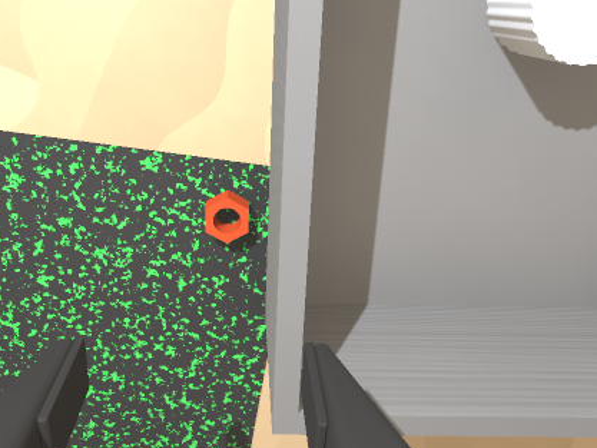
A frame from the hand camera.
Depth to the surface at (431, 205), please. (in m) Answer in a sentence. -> The depth is 0.201 m.
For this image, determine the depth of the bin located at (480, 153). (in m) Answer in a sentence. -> It's 0.194 m away.
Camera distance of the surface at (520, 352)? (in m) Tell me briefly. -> 0.195 m, roughly.
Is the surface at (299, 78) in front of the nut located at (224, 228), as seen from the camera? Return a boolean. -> true
